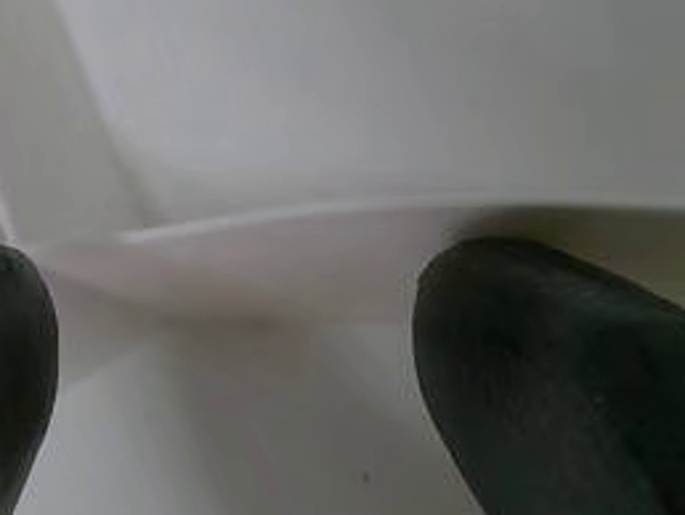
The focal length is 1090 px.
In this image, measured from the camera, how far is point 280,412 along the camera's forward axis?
0.383ft

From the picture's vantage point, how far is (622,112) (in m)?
0.11

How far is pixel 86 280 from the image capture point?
0.13 metres

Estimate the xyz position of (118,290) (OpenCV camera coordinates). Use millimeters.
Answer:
(-27, 4, 125)

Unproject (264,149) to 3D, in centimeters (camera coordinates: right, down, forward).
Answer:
(-0.9, -1.2, 12.2)

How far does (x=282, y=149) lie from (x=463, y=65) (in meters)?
0.02

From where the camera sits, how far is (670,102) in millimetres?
108

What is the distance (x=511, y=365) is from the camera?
8.6 cm

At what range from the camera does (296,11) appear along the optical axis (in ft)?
0.42

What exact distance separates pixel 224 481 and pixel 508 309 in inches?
1.67

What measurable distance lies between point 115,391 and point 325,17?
50 millimetres

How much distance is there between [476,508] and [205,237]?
0.04 meters

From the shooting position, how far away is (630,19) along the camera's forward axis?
0.365ft

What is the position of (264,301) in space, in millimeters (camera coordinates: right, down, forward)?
(-9, 5, 121)

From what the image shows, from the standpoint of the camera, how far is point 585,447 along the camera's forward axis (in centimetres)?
7.5

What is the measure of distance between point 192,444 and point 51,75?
0.06 m

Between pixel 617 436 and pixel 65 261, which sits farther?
pixel 65 261

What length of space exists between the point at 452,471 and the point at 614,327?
3.6cm

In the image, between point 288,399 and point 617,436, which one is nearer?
point 617,436

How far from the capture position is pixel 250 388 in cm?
11.9
